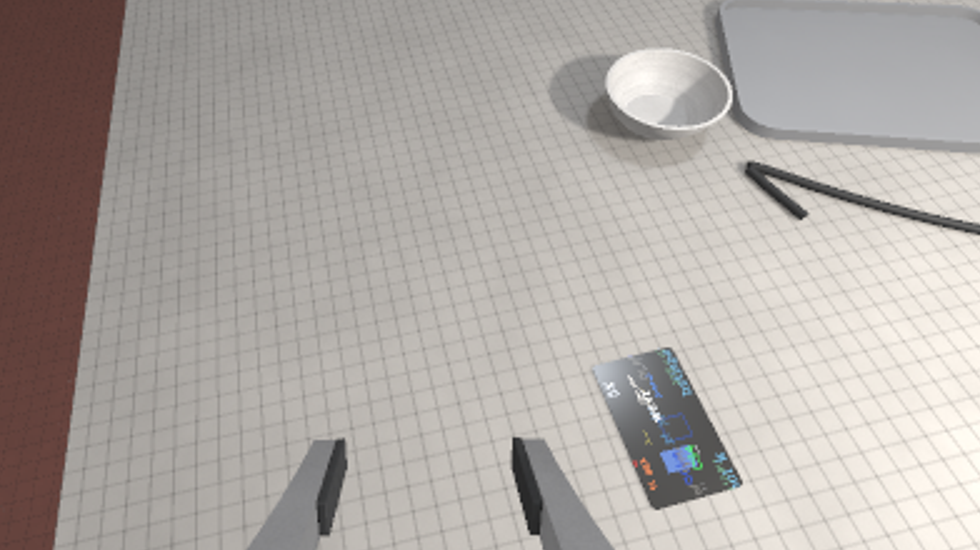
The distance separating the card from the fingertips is 20 cm.
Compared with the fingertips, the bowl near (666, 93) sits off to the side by 20 cm to the right.
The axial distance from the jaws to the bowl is 32 cm.
